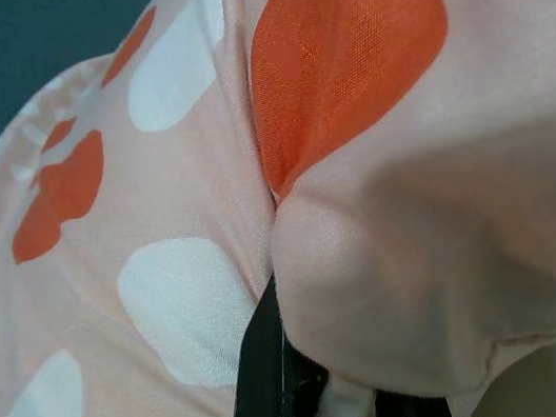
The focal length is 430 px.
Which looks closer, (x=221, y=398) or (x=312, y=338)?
(x=312, y=338)

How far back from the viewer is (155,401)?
10.3 centimetres

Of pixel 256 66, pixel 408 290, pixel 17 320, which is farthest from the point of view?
pixel 17 320

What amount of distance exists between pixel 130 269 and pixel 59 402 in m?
0.040

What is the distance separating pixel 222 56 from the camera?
0.110m

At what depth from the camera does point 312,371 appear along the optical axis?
6.6 centimetres

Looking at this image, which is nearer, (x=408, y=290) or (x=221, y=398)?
(x=408, y=290)

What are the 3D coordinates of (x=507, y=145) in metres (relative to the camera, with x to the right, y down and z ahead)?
(0.038, -0.010, 0.070)

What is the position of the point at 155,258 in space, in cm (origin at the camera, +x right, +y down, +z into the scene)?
(-3.1, 1.3, 10.8)

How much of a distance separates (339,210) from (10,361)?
0.120 m

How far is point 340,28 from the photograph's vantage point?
7.4 cm

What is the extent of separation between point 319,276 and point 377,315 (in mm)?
11

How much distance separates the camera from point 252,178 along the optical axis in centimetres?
9.9

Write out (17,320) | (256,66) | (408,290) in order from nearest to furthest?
(408,290) < (256,66) < (17,320)

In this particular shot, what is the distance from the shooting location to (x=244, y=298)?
0.097 meters

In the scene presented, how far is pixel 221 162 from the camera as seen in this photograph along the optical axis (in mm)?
104

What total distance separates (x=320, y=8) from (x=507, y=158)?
43mm

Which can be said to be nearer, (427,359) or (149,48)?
(427,359)

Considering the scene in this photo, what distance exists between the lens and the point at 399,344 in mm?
66

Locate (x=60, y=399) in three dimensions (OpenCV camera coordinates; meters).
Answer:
(-0.057, 0.050, 0.114)

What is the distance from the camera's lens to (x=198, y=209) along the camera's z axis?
0.105m

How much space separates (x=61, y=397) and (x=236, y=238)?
65mm

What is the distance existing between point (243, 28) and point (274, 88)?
2.9cm
